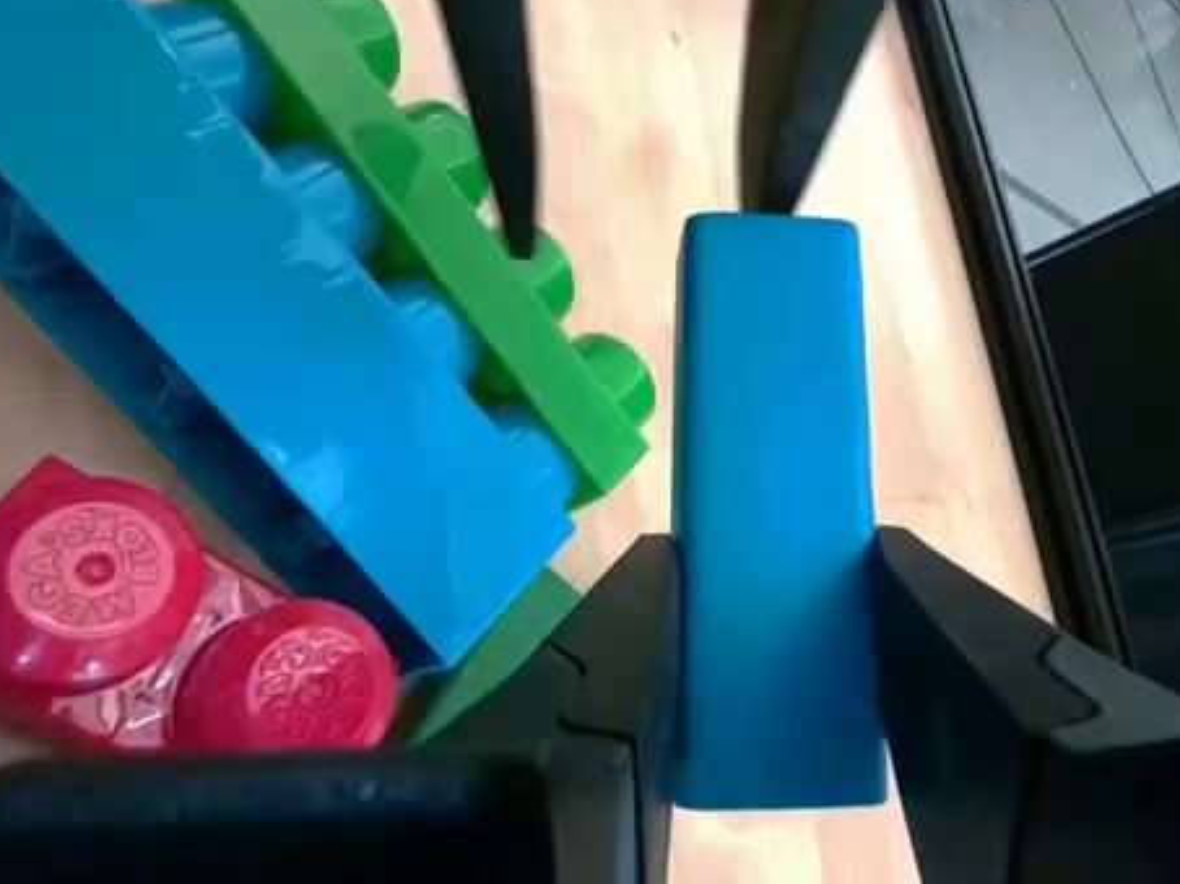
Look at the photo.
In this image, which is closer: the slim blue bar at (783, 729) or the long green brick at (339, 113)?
slim blue bar
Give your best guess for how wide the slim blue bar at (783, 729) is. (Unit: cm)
2.4
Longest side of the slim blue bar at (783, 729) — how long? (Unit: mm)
73
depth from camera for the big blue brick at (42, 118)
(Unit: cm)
12.4
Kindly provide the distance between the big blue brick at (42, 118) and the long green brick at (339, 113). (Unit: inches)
1.9
